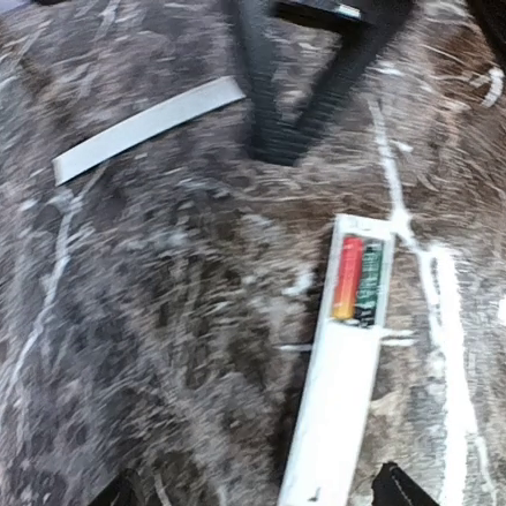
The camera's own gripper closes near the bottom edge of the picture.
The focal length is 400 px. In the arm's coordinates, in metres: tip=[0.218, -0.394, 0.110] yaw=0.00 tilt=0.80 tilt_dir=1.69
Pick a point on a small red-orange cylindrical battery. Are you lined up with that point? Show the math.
Small red-orange cylindrical battery: at (350, 258)
Where the gripper would land, going straight down: (284, 457)
Gap right in the picture ~ 0.038 m
Gap up in the picture ~ 0.096 m
Picture right, in the arm's axes = (cos(yaw), sin(yaw)) = (cos(0.00), sin(0.00)) = (1.000, 0.000)
Picture up, in the arm's axes = (-sin(yaw), cos(yaw)) = (0.000, 1.000)
Move = gap right * picture right + gap up * picture up = 0.038 * (1.000, 0.000) + 0.096 * (0.000, 1.000) = (0.038, 0.096) m
Target = tip + move = (0.218, -0.394) + (0.038, 0.096) = (0.256, -0.298) m
Distance to move = sqrt(0.038**2 + 0.096**2) = 0.103 m
Lined up (within 0.02 m)? 0.103 >= 0.02, so no
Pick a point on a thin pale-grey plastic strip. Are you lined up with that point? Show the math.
Thin pale-grey plastic strip: at (210, 97)
Where the gripper would land, going straight down: (284, 457)
Gap right in the picture ~ -0.044 m
Gap up in the picture ~ 0.244 m
Picture right, in the arm's axes = (cos(yaw), sin(yaw)) = (cos(0.00), sin(0.00)) = (1.000, 0.000)
Picture up, in the arm's axes = (-sin(yaw), cos(yaw)) = (0.000, 1.000)
Move = gap right * picture right + gap up * picture up = -0.044 * (1.000, 0.000) + 0.244 * (0.000, 1.000) = (-0.044, 0.244) m
Target = tip + move = (0.218, -0.394) + (-0.044, 0.244) = (0.174, -0.150) m
Distance to move = sqrt((-0.044)**2 + 0.244**2) = 0.248 m
Lined up (within 0.02 m)? 0.248 >= 0.02, so no
